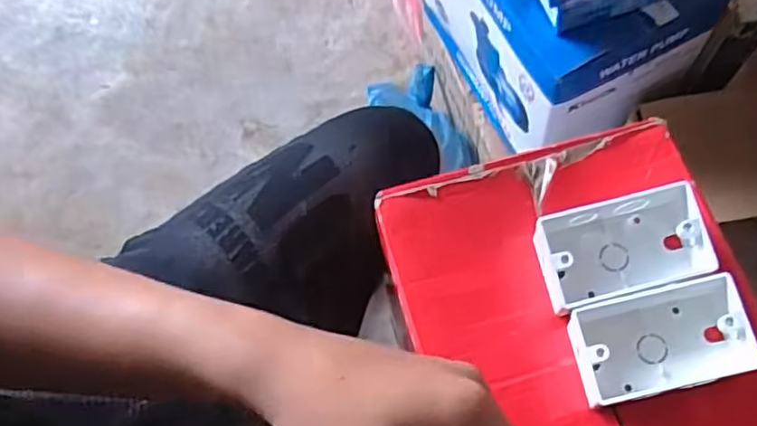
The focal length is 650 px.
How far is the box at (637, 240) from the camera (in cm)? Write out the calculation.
Edges: (540, 269), (705, 223)
Real size ≈ 11.8 cm
Size in pixels = sqrt((705 - 540)^2 + (269 - 223)^2) = 171 px
Distance = focal length * real size / size in pixels = 650 * 11.8 / 171 = 44.9 cm
